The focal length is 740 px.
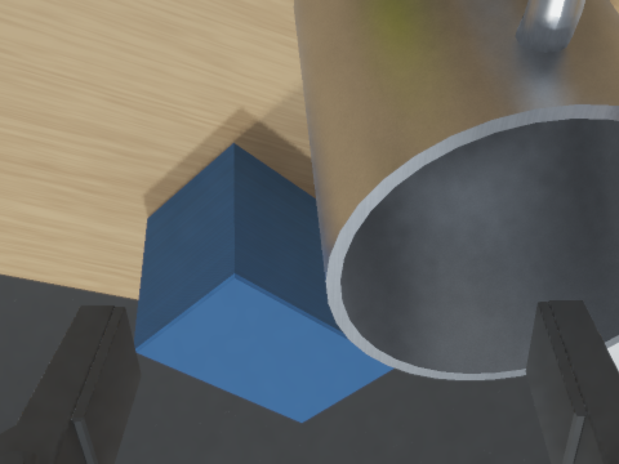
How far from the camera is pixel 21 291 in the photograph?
4.579 feet

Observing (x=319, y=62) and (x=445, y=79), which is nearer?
(x=445, y=79)

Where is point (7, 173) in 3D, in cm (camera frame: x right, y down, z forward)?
(-10.7, -2.1, 26.9)

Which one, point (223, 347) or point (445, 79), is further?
point (223, 347)

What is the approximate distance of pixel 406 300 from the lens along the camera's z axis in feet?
0.636

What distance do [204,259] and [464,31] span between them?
0.125 meters

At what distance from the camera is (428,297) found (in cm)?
19.8

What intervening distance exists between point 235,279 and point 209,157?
0.064 meters

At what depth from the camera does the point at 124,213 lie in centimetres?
28.7

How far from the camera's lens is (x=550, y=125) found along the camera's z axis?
0.735 feet

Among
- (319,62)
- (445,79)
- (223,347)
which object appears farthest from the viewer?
(223,347)

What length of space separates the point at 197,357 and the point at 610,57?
165 mm

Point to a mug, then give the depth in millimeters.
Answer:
(501, 192), 224 millimeters

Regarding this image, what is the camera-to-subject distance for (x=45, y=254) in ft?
0.985

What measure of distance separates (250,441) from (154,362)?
1.351ft

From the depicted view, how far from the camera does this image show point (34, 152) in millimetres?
263

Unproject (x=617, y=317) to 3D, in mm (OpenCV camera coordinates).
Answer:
(75, 21, 179)

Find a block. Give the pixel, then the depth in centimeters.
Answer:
[246, 291], 22.8 centimeters

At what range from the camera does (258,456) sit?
1.926 metres
